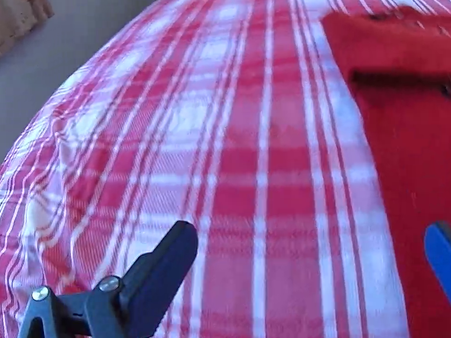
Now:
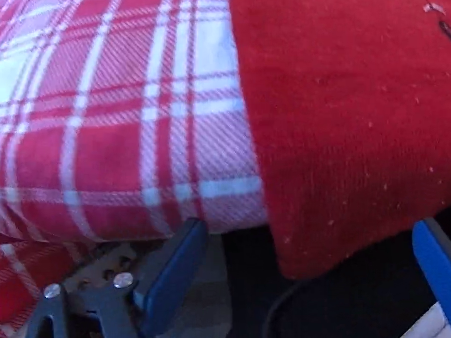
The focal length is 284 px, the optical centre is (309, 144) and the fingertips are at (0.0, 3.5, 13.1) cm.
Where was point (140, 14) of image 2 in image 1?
[297, 229]
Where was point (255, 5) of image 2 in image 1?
[413, 226]
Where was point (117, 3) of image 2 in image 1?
[264, 203]
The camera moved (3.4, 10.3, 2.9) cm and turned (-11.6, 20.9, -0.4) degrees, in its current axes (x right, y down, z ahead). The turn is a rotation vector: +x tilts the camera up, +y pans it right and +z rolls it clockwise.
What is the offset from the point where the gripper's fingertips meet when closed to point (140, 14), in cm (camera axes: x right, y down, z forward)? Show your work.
Same point in image 1: (297, 229)
Lens distortion: too large to triangulate
Depth ≈ 14.6 cm
Right of the camera ≈ -10.9 cm
Down from the camera ≈ -8.5 cm
Offset = (right, down, depth) − fingertips = (-10.9, -8.5, 14.6) − (0.0, 3.5, 13.1) = (-10.9, -12.0, 1.5) cm
Would closing now pinch that exact spot? no
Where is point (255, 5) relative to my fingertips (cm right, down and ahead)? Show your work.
Same point in image 1: (413, 226)
Lens distortion: too large to triangulate
Depth ≈ 15.9 cm
Right of the camera ≈ -3.3 cm
Down from the camera ≈ -8.6 cm
Offset = (right, down, depth) − fingertips = (-3.3, -8.6, 15.9) − (0.0, 3.5, 13.1) = (-3.3, -12.1, 2.8) cm
Would closing now pinch that exact spot? no
